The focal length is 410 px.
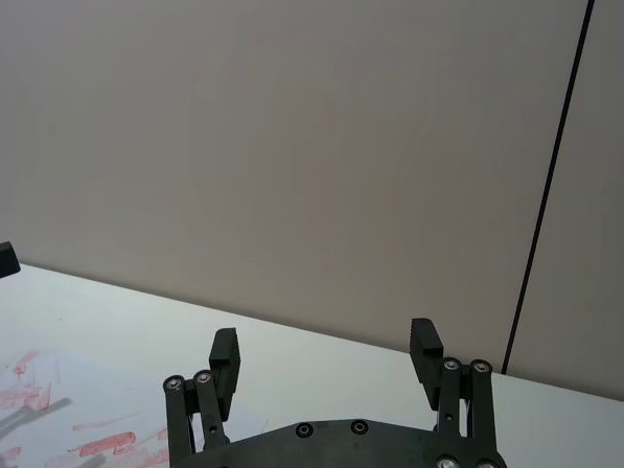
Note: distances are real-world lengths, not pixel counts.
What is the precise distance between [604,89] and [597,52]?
0.105ft

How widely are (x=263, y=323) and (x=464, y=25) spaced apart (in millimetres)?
390

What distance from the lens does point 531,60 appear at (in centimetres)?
36.2

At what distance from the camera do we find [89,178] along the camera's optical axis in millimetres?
551

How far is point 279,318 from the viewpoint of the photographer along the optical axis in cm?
52.7

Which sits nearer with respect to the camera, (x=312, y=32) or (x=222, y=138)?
(x=312, y=32)

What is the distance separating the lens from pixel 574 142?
1.218ft

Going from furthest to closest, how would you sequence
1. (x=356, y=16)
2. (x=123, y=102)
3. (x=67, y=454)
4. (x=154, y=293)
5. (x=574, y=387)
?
1. (x=154, y=293)
2. (x=123, y=102)
3. (x=574, y=387)
4. (x=356, y=16)
5. (x=67, y=454)

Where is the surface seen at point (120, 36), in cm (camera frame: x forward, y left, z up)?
(47.4, 22.3, 23.1)

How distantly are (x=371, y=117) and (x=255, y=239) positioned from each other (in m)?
0.20

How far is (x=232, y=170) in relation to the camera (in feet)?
1.59

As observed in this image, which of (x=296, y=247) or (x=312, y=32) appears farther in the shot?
(x=296, y=247)

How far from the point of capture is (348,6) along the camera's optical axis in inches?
15.47

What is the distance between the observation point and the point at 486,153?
0.40 m

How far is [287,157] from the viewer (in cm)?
45.9

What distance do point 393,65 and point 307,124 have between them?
10.6cm

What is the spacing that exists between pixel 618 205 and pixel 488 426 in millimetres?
356

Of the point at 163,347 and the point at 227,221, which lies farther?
the point at 227,221

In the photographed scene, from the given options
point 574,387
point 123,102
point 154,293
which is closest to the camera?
point 574,387

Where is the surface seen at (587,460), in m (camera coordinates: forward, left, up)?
(0.352, -0.239, -0.196)

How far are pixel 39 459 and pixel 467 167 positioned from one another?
456 mm

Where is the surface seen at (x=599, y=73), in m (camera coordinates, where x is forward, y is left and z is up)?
(0.349, -0.250, 0.140)

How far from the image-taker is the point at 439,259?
1.455 ft
